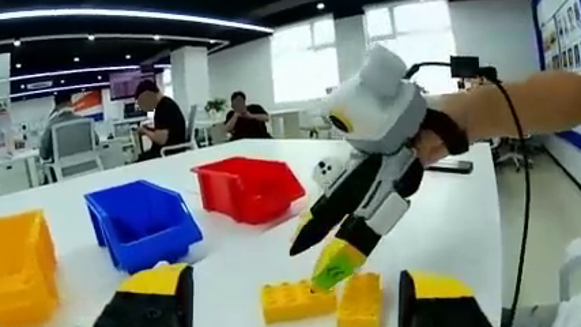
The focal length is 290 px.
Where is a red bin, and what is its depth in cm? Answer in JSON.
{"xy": [244, 191], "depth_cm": 40.7}
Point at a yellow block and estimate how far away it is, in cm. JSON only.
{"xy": [358, 319], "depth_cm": 17.9}
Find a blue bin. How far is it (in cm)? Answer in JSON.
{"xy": [144, 221], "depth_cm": 40.1}
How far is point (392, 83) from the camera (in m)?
0.212
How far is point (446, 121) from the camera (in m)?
0.232
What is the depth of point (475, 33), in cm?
368.7
